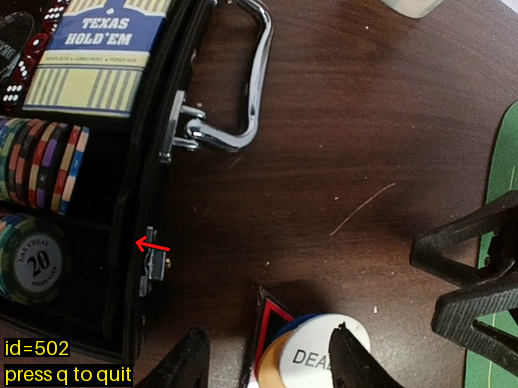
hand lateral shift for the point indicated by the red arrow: Left by 48 mm.
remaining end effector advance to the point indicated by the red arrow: 13 mm.
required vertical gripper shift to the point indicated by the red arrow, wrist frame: Up by 35 mm.
